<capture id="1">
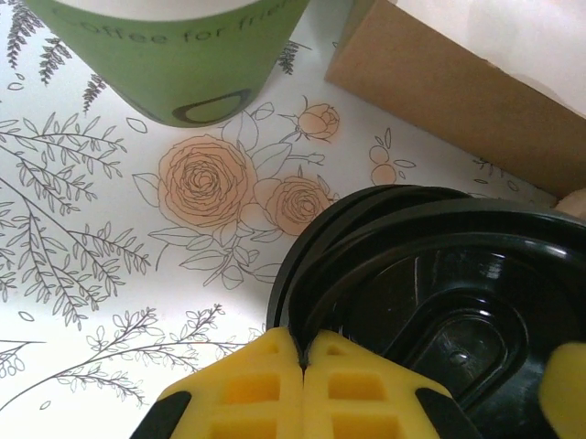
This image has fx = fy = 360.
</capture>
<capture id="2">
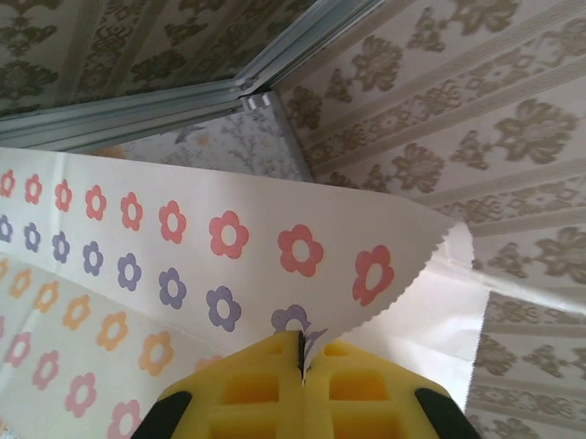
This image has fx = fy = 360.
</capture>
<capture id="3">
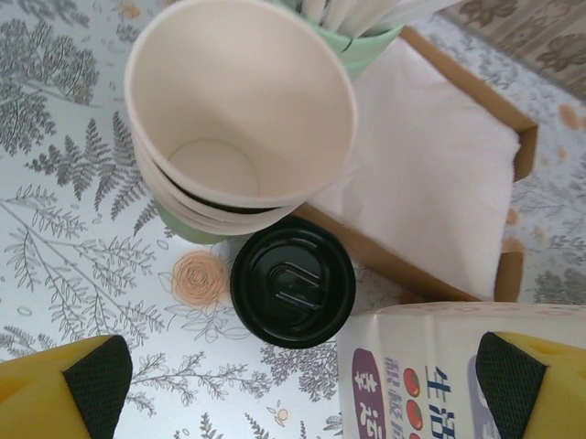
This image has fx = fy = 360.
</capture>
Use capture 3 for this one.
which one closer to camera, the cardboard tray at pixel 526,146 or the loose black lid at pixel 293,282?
The loose black lid.

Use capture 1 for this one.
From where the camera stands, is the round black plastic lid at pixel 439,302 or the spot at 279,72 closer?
The round black plastic lid at pixel 439,302.

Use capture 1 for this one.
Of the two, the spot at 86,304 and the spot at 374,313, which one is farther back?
The spot at 86,304.

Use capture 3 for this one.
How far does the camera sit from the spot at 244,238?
11.1 inches.

